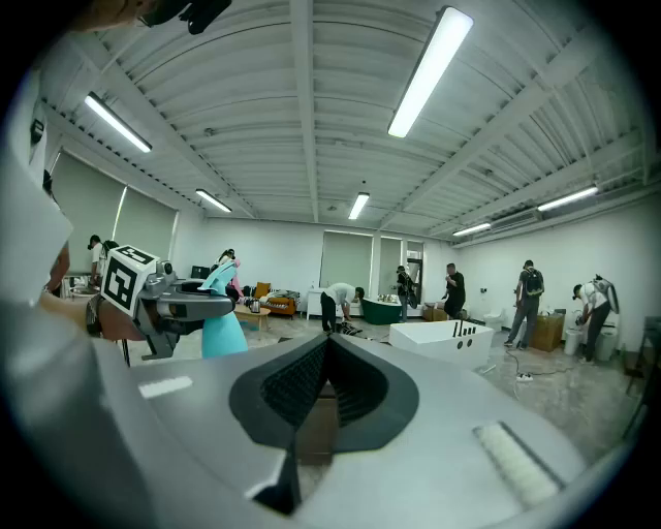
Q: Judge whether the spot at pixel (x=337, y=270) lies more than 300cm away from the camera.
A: yes
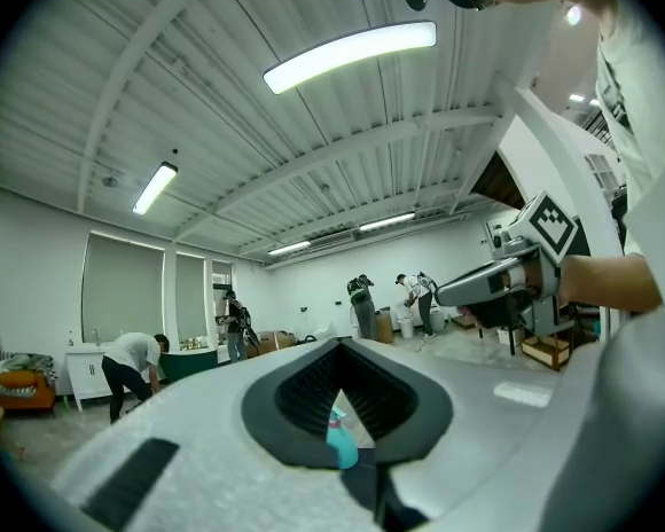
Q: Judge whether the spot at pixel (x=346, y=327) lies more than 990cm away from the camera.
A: no
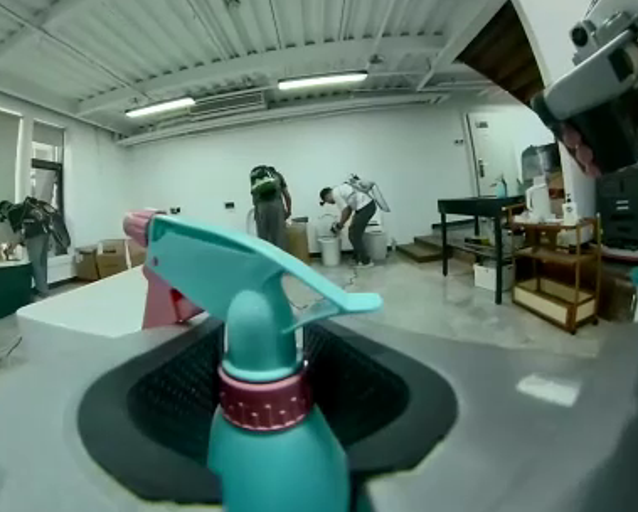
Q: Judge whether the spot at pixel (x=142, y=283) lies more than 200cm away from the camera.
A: no
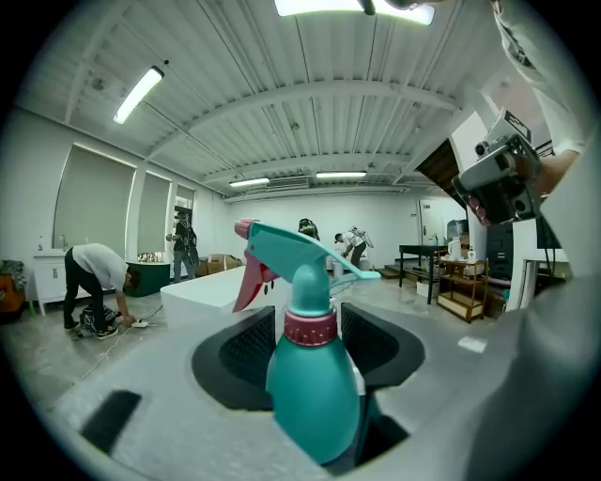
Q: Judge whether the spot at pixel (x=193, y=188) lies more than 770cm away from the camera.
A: no
